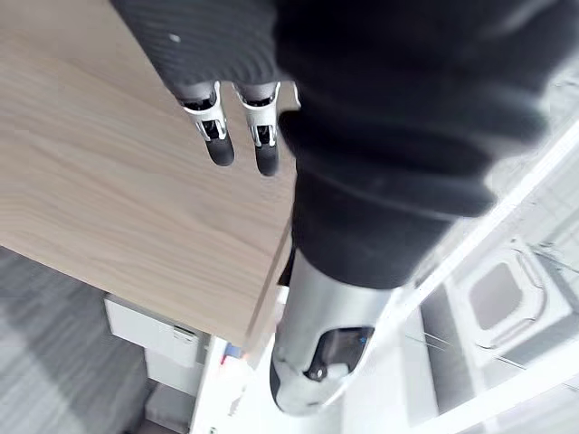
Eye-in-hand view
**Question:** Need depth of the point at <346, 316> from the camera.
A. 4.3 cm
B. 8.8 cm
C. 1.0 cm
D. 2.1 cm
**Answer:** B

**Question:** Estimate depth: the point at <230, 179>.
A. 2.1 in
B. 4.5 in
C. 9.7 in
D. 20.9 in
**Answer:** C

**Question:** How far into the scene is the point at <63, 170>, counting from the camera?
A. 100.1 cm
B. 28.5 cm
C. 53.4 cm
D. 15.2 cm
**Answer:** B

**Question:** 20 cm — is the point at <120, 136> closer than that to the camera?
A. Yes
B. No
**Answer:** B

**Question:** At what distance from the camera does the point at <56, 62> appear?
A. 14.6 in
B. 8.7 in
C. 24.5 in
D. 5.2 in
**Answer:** B

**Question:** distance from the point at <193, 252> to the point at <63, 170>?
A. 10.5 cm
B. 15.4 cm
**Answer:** B

